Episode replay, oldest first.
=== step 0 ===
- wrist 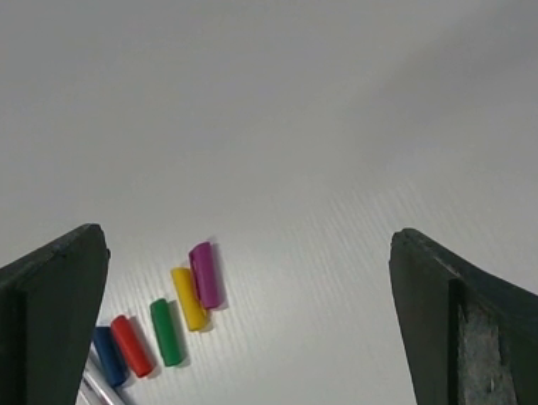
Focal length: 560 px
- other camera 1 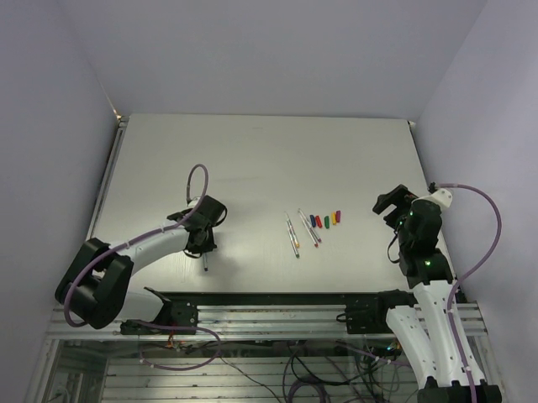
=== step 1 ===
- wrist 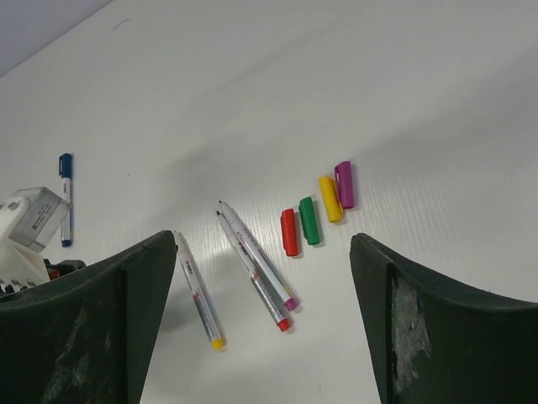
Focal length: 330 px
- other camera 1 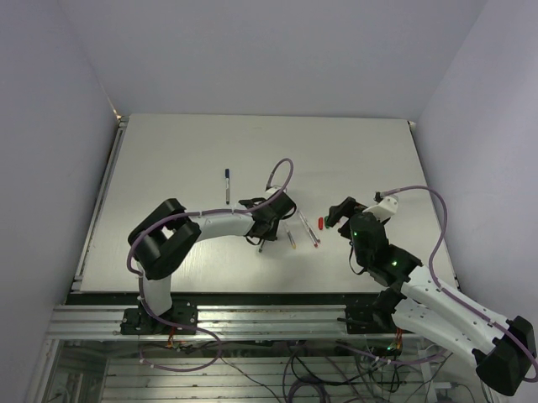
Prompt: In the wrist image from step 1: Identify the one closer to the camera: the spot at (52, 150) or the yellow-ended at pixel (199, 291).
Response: the yellow-ended at pixel (199, 291)

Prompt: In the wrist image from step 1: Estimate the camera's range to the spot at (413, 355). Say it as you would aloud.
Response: nine centimetres

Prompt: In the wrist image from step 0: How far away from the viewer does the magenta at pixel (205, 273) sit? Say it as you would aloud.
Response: thirty-six centimetres

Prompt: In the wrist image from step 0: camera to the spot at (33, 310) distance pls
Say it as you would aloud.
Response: ten centimetres

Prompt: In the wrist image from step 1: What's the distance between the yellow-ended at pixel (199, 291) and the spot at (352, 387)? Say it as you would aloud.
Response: sixteen centimetres

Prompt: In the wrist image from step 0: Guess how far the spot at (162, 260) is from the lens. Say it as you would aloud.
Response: thirty-eight centimetres

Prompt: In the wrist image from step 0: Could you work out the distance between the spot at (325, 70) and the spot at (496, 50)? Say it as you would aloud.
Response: eleven centimetres

